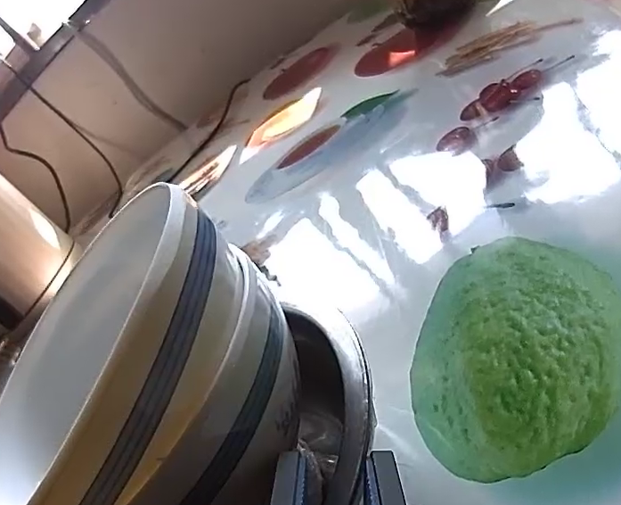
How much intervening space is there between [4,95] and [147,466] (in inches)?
31.00

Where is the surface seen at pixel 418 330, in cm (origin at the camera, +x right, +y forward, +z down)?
(3.8, 18.8, 2.7)

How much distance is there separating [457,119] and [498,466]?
0.616 ft

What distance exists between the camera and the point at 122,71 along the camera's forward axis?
0.68 meters

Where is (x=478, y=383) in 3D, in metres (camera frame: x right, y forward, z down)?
(0.051, 0.157, 0.039)

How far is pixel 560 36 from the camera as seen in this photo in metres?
0.26

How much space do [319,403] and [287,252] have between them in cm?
14.9

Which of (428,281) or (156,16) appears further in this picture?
(156,16)

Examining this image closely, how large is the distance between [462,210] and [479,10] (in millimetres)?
229

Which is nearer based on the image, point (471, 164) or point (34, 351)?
point (34, 351)

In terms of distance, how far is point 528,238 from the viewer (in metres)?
0.18

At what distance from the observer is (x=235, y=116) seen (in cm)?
56.6

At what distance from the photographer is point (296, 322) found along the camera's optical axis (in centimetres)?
15.5

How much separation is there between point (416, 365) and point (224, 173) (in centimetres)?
30.9

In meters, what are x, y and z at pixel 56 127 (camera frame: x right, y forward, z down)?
(-0.366, 0.725, -0.191)

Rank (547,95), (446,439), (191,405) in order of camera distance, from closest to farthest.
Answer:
(191,405), (446,439), (547,95)

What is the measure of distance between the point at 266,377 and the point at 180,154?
52.7cm

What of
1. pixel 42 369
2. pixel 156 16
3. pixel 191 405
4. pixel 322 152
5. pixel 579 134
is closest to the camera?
pixel 191 405

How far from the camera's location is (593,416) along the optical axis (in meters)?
0.12

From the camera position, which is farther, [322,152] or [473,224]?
[322,152]

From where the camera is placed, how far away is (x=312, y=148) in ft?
1.20

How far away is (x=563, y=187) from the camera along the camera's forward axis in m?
0.19

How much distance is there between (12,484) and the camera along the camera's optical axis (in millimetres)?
140
